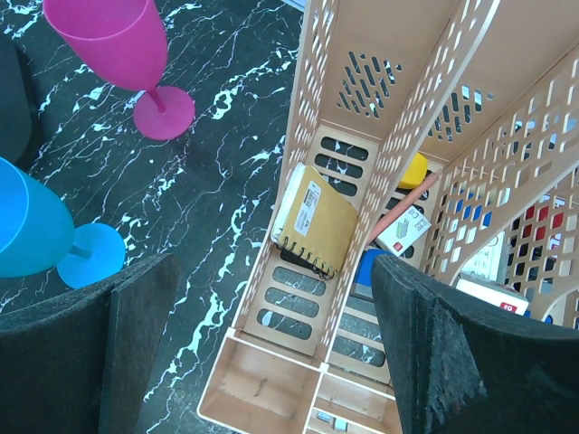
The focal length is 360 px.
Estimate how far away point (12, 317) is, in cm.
7.8
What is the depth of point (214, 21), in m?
0.476
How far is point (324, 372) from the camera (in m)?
0.278
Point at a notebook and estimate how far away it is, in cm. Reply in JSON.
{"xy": [314, 223], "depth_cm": 34.0}
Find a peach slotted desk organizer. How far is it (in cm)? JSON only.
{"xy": [463, 65], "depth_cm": 16.9}
